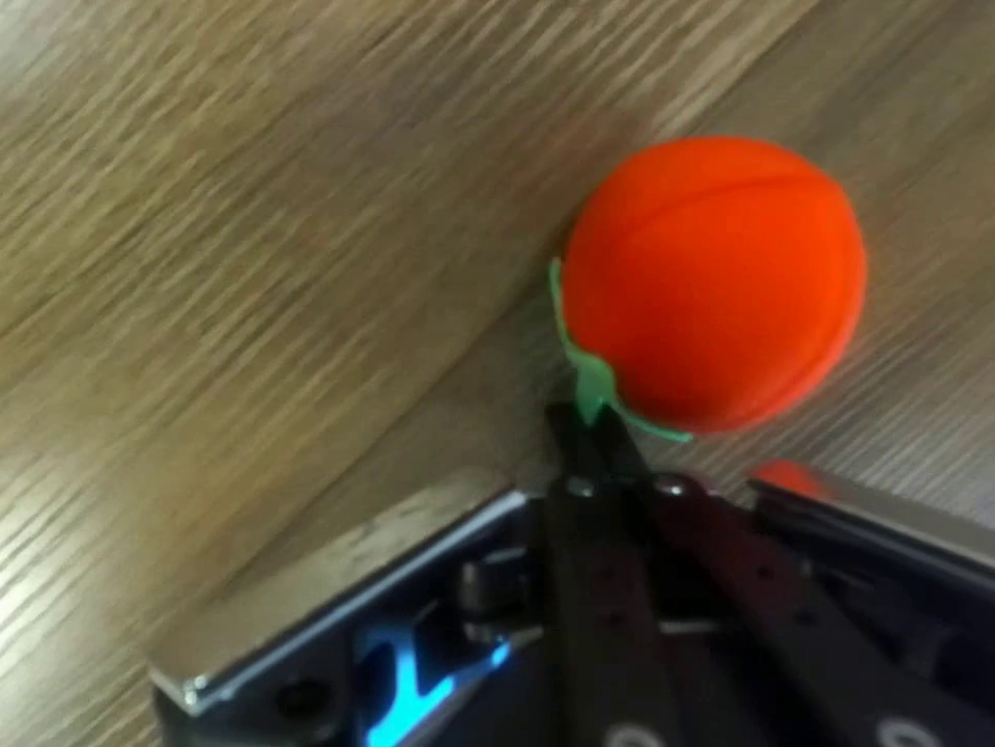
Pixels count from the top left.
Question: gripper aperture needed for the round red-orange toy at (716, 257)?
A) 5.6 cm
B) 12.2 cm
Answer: A) 5.6 cm

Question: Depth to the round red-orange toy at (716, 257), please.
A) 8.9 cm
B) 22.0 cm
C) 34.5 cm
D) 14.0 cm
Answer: D) 14.0 cm

